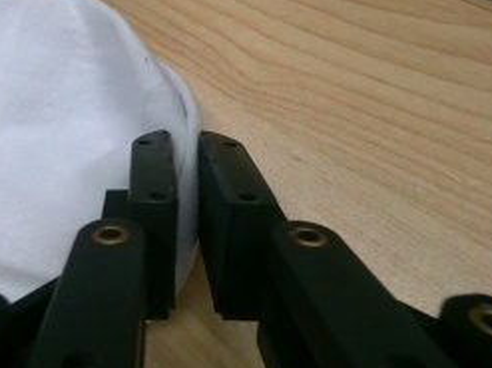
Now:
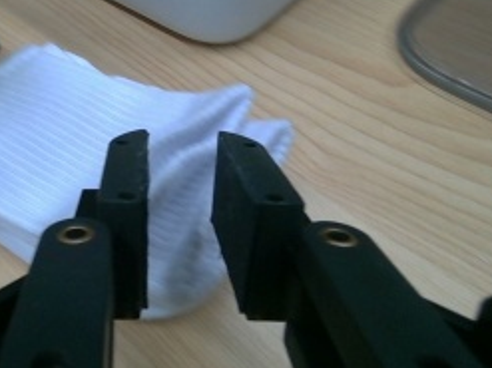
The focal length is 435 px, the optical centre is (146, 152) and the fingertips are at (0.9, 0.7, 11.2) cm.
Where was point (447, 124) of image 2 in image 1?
[412, 11]
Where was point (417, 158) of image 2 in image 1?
[372, 56]
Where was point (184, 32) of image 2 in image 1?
out of view
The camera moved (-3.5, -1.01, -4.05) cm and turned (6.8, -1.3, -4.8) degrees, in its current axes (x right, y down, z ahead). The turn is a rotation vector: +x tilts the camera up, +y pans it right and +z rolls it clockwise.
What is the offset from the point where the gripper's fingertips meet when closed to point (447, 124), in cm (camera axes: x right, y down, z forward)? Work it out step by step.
Match in image 1: (412, 11)
Lens distortion: small
Without the rotation = (412, 11) rotated by (-6.8, 1.3, 4.8) degrees = (427, 87)
Disparity in y = 87 - 124 = -37 px
Pixels from centre = 87 - 152 = -65 px
Depth = (focal length * move down - pixels from centre * move ahead) / disparity = (435 * (-1.01) - (-65) * (-4.05)) / (-37) = (-439.35 - 263.25) / (-37) = -702.6 / (-37) = 19.0 cm
Right of the camera ≈ 13.3 cm
Down from the camera ≈ -1.3 cm
From the fingertips = (right, down, depth) - fingertips = (13.3, -1.3, 19.0) - (0.9, 0.7, 11.2) = (12.4, -2.0, 7.8) cm
Between the fingers? no
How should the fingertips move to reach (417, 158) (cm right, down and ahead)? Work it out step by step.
Match in image 1: (372, 56)
Lens distortion: small
Without the rotation = (372, 56) rotated by (-6.8, 1.3, 4.8) degrees = (386, 128)
Disparity in x = 386 - 417 = -31 px
Pixels from centre = 386 - 146 = 240 px
Depth = (focal length * move right - pixels from centre * move ahead) / disparity = (435 * (-3.5) - 240 * (-4.05)) / (-31) = (-1522.5 - (-972)) / (-31) = -550.5 / (-31) = 17.8 cm
Right of the camera = (x - centre x) * depth / focal length = (417 - 146) * 17.8 / 435 = 11.1 cm
Down from the camera = (y - centre y) * depth / focal length = (158 - 152) * 17.8 / 435 = 0.2 cm
From the fingertips = (right, down, depth) - fingertips = (11.1, 0.2, 17.8) - (0.9, 0.7, 11.2) = (10.2, -0.5, 6.6) cm
Between the fingers? no
